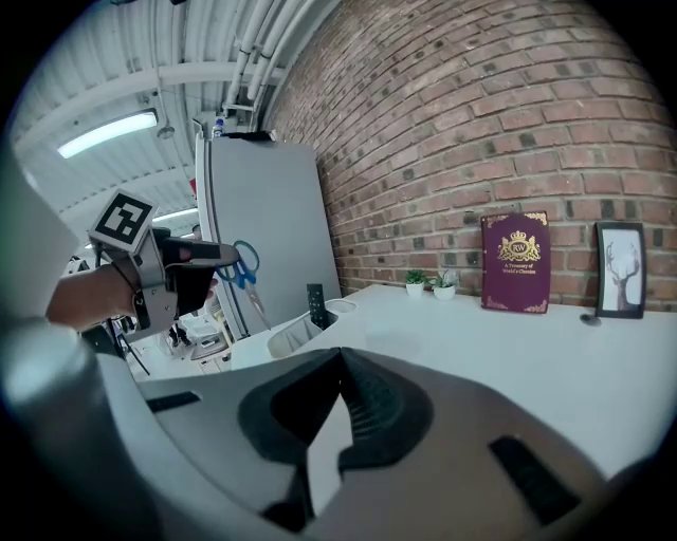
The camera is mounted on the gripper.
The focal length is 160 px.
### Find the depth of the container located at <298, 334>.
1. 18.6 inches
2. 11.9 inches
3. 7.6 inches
2. 11.9 inches

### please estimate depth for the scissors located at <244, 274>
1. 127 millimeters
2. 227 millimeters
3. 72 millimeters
2. 227 millimeters

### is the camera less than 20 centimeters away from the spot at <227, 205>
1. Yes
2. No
2. No

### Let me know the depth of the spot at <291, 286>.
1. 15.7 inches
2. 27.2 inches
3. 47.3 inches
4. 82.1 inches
2. 27.2 inches

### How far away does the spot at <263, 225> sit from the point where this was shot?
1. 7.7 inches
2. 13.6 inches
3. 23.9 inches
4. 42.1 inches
3. 23.9 inches

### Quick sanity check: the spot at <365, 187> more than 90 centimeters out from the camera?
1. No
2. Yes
1. No

